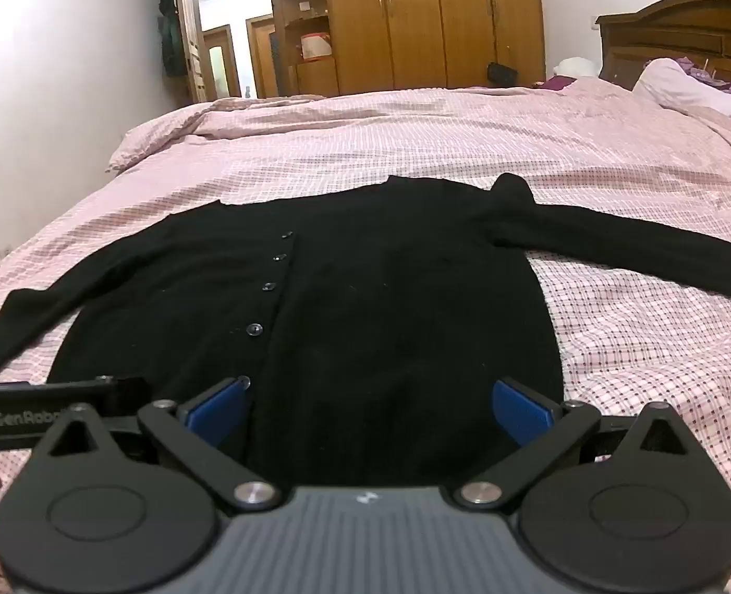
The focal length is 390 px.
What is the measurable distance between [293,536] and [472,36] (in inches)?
124.64

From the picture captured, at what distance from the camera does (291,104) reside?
120.3cm

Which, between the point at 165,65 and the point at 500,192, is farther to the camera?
the point at 165,65

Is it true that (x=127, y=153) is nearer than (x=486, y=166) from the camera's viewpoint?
No

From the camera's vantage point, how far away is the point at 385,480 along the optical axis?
185 mm

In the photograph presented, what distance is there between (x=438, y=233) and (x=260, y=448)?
0.859ft

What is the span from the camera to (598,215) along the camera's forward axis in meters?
0.37

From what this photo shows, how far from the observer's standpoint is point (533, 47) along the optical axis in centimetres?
237.2

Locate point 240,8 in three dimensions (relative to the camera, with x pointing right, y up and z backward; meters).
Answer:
(-1.216, 2.762, -2.806)

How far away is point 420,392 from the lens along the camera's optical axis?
0.22 metres

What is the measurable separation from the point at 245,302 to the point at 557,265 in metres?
0.27

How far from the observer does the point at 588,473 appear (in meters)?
0.06

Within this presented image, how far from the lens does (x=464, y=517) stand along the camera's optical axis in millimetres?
51

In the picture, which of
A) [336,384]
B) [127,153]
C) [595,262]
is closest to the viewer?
[336,384]

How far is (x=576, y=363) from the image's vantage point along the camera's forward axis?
8.77 inches

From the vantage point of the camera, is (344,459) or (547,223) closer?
(344,459)

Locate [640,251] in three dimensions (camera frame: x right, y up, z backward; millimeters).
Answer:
(268, 44, -307)

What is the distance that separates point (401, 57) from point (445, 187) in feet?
8.52

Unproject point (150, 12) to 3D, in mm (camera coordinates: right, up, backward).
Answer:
(-1737, 2272, -2115)

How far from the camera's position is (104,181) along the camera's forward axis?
1.97 meters

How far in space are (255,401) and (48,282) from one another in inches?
16.57

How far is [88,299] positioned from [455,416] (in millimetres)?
381

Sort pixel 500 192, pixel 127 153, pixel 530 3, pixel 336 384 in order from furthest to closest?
pixel 530 3 → pixel 127 153 → pixel 500 192 → pixel 336 384
